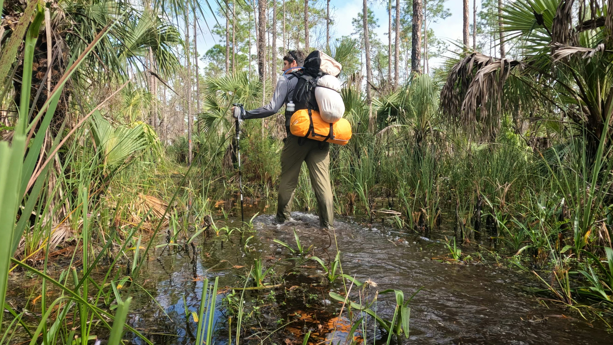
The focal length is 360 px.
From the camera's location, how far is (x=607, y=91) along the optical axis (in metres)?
3.71

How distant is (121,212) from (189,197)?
823mm

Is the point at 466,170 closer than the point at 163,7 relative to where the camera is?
No

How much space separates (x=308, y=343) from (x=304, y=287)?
30.0 inches

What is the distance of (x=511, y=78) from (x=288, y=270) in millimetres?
3618

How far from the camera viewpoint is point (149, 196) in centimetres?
472

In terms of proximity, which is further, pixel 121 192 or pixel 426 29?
pixel 426 29

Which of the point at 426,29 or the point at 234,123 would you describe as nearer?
the point at 234,123

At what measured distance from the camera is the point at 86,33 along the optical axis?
3.28 metres

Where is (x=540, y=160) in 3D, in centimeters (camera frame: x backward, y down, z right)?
(-365, -12, 237)

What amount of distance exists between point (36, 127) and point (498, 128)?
5.14 meters

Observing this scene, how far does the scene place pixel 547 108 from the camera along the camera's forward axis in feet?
14.6

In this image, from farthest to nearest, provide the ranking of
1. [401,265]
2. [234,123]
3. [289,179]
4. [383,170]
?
[234,123] > [383,170] > [289,179] > [401,265]

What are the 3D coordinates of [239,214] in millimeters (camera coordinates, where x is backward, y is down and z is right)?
(-5883, 686, -1090)

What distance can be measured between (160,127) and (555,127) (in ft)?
59.0

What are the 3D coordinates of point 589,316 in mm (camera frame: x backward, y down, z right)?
(-2131, 854, 1678)

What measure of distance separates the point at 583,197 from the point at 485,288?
1.08 metres

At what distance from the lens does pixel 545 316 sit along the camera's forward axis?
7.07 feet

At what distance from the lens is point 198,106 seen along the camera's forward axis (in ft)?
65.3

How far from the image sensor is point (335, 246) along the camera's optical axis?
4.04 m

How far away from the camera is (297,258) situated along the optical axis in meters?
3.28

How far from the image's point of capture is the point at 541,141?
5703 mm

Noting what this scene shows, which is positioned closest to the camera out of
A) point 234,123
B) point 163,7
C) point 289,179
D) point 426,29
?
point 163,7
